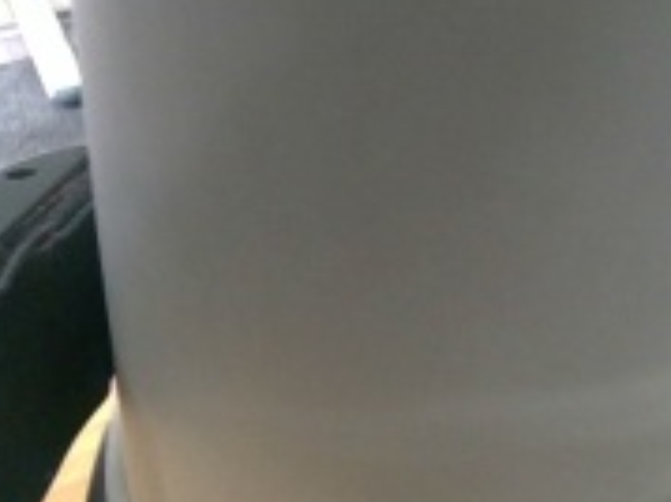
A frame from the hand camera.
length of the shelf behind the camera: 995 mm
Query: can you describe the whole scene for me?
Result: a smooth grey surface, slightly curved at its left edge, fills most of the view and is very close to the camera. down the left side there's a dark, nearly black object, with a bit of grey floor or fabric and a pale strip above it. a tan or yellowish edge shows at the bottom left, and the whole picture is blurry.
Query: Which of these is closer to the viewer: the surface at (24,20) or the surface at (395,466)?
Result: the surface at (395,466)
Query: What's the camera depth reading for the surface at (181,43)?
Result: 2.0 inches
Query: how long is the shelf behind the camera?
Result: the shelf behind the camera is 995 mm long.
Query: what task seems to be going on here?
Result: it's not clear what the task is, since a plain grey surface blocks most of the view.
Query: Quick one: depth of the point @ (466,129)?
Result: 1.8 inches
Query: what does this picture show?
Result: a blurry close-up of a plain grey surface, with a dark object and a tan edge peeking out on the left.
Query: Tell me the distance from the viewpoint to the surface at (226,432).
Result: 2.6 inches
